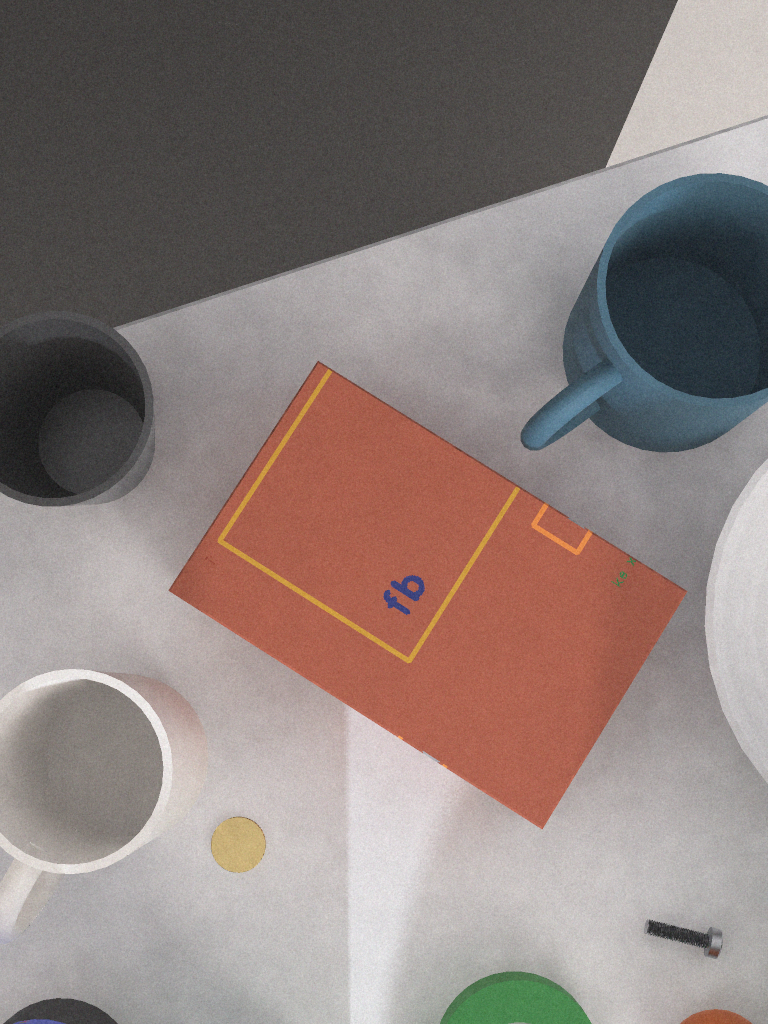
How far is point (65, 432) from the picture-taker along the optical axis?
62.1 cm

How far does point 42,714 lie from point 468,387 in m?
0.211

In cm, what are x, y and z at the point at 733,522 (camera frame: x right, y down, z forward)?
(13.0, 0.4, 57.5)

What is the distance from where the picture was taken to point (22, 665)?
2.013 ft

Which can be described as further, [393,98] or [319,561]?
[393,98]

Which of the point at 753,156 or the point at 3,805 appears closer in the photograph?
the point at 3,805

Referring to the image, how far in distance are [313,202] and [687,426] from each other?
68.6 cm

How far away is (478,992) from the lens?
0.581 meters

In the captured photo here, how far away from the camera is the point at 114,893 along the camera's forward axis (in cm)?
60.3

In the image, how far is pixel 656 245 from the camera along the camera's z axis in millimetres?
611

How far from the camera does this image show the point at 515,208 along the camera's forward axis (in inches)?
25.08

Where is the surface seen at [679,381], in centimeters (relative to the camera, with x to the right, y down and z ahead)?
(11.9, -5.3, 62.5)

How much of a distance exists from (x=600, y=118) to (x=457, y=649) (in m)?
0.782

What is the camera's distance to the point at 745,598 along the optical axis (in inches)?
23.58

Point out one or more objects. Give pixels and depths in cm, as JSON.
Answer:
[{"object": "bolt", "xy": [688, 936], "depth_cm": 59.5}]

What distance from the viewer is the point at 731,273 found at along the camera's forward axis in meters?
0.619

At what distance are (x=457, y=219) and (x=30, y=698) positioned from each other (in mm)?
262

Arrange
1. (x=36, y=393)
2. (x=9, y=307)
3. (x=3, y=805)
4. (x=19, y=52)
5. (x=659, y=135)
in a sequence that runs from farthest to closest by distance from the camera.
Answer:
(x=659, y=135) > (x=9, y=307) > (x=19, y=52) > (x=36, y=393) > (x=3, y=805)
